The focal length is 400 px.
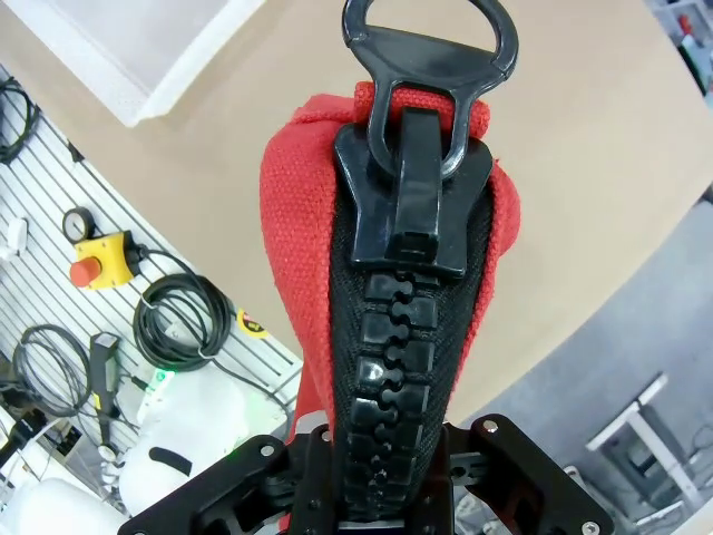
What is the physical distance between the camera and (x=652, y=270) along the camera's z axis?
1384mm

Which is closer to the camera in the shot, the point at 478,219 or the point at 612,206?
the point at 478,219

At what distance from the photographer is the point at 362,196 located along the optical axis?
7.3cm

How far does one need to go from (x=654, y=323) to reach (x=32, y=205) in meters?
2.132

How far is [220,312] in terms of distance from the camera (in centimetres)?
55.8

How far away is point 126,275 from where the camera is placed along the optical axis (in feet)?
1.722

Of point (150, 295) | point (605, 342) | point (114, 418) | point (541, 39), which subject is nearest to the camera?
point (541, 39)

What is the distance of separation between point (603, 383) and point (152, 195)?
1.875 m

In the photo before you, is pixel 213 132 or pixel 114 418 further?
pixel 114 418

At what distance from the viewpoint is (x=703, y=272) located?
54.14 inches

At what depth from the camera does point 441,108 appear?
76 millimetres

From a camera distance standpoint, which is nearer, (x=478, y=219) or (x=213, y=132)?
(x=478, y=219)

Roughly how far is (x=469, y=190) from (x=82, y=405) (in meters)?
0.841

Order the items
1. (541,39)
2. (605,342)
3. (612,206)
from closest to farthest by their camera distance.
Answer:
(541,39), (612,206), (605,342)

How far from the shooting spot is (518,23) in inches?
12.98

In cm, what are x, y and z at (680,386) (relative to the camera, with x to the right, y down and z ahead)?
(169.2, 58.0, 157.9)

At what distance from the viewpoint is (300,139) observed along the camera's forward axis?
0.083 m

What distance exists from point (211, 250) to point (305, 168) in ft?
1.205

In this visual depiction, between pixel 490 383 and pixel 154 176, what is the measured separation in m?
0.456

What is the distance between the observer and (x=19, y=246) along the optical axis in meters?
0.528

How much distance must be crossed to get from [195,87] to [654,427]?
2430 mm

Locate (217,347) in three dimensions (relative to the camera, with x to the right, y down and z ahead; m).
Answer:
(-0.203, 0.105, 0.564)

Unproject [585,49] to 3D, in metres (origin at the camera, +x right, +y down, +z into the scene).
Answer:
(0.242, -0.239, 0.334)
